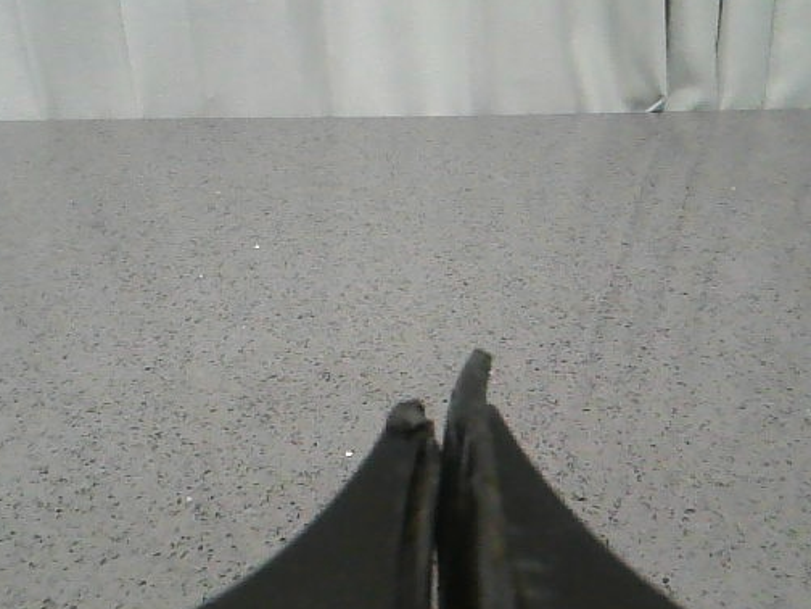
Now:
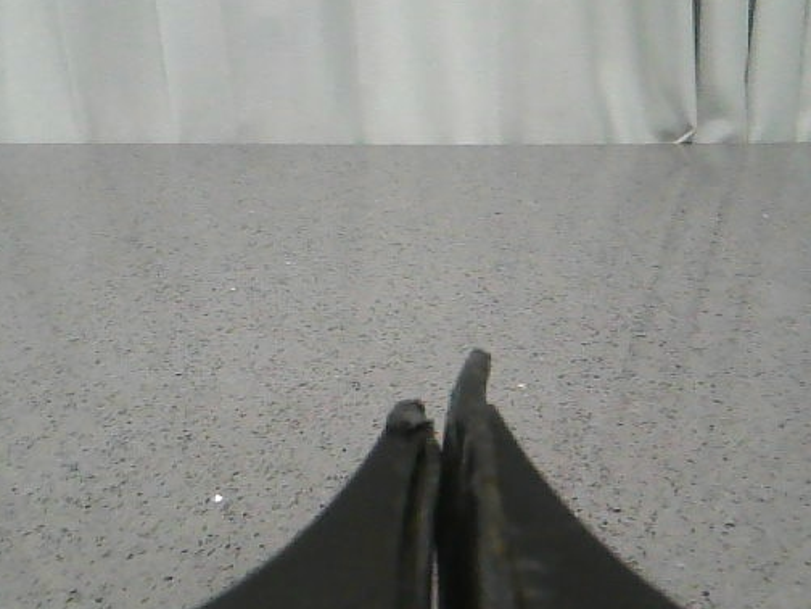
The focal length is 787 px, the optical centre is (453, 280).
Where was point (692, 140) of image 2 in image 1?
[663, 109]
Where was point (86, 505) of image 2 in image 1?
[57, 509]
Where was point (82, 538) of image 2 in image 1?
[55, 544]
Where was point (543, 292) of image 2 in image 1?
[512, 273]
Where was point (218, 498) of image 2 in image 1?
[189, 498]
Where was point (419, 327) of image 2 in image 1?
[388, 313]
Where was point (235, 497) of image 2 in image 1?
[207, 496]
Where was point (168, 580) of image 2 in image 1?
[141, 585]
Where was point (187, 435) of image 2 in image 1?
[157, 433]
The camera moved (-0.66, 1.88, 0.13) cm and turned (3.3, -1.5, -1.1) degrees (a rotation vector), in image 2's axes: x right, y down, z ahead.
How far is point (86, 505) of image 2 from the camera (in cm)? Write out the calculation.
Same point in image 1: (57, 509)
Lens distortion: small
Corrected for the turn = (57, 509) rotated by (-3.3, 1.5, 1.1) degrees = (71, 548)
Shift in y = 548 - 505 = 43 px
Pixels from centre = 548 - 280 = 268 px
Depth = (focal length * move down - pixels from centre * move ahead) / shift = (787 * 1.88 - 268 * 0.13) / 43 = (1479.56 - 34.84) / 43 = 1444.72 / 43 = 33.6 cm
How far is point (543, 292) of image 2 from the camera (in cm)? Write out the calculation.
Same point in image 1: (512, 273)
Lens distortion: small
Corrected for the turn = (512, 273) rotated by (-3.3, 1.5, 1.1) degrees = (533, 320)
Shift in y = 320 - 292 = 28 px
Pixels from centre = 320 - 280 = 40 px
Depth = (focal length * move down - pixels from centre * move ahead) / shift = (787 * 1.88 - 40 * 0.13) / 28 = (1479.56 - 5.2) / 28 = 1474.36 / 28 = 52.7 cm
